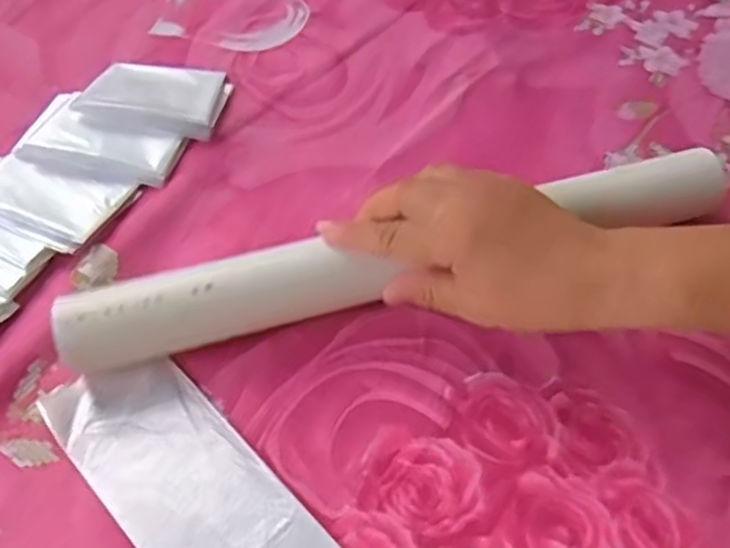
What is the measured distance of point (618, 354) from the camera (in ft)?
1.150

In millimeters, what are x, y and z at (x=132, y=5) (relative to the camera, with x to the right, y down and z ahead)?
(-174, -202, 525)

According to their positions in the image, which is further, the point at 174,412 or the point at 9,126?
the point at 9,126

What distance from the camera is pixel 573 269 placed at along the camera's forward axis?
307 millimetres

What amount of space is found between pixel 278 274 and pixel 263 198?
82 millimetres

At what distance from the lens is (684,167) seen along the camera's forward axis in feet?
1.249

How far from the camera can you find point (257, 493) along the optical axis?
0.315m

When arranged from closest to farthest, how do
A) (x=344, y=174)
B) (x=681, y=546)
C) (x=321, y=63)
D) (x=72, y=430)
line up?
(x=681, y=546)
(x=72, y=430)
(x=344, y=174)
(x=321, y=63)

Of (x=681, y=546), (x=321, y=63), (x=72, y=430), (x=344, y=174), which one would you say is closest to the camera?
(x=681, y=546)

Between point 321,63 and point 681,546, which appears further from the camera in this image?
point 321,63

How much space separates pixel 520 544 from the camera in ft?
0.986

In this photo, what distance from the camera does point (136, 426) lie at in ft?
1.102

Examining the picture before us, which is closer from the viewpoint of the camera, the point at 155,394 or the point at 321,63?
the point at 155,394

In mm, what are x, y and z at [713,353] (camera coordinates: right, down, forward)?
(183, 42, 351)

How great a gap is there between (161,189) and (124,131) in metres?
0.046

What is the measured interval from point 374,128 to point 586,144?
0.457 ft

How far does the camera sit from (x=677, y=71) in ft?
1.574

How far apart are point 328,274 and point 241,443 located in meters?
0.092

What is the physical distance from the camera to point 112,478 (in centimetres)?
32.1

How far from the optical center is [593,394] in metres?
0.341

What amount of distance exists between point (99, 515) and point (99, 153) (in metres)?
0.213

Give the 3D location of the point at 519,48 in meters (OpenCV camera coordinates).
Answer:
(0.111, -0.162, 0.489)

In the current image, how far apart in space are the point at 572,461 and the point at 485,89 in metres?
0.255
